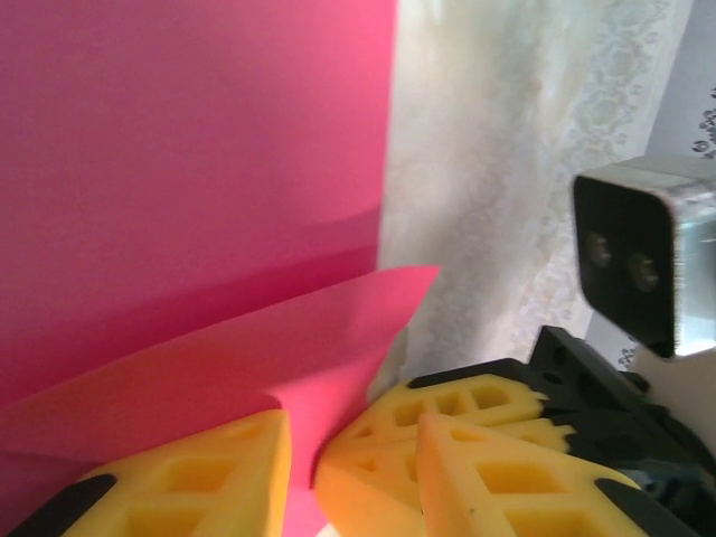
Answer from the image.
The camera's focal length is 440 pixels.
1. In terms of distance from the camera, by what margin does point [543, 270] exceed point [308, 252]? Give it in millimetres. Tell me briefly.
The range offset of point [543, 270] beyond point [308, 252] is 164 millimeters.
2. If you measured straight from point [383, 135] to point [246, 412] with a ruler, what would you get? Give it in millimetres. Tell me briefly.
Between point [383, 135] and point [246, 412], the distance is 66 millimeters.
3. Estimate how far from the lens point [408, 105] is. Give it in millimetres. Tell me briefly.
Point [408, 105] sits 106 millimeters from the camera.
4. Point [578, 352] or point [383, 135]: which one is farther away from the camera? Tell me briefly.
Between point [578, 352] and point [383, 135], the more distant from the lens is point [578, 352].
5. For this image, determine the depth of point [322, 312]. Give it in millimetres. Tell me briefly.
The estimated depth of point [322, 312] from the camera is 96 millimeters.
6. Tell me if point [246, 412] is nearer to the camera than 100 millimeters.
yes
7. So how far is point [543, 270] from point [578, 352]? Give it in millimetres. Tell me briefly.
The estimated distance from point [578, 352] to point [543, 270] is 142 millimeters.
